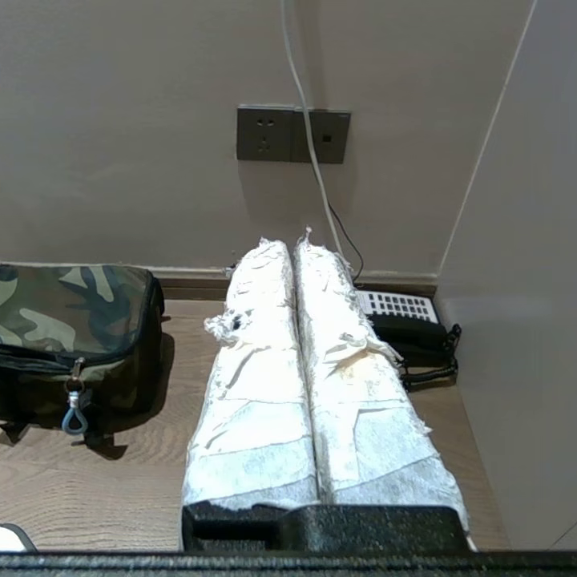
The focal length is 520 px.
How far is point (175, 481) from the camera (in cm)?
78.5
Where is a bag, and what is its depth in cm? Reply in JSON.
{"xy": [46, 331], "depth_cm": 77.1}
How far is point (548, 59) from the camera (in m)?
0.654
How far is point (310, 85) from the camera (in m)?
0.769
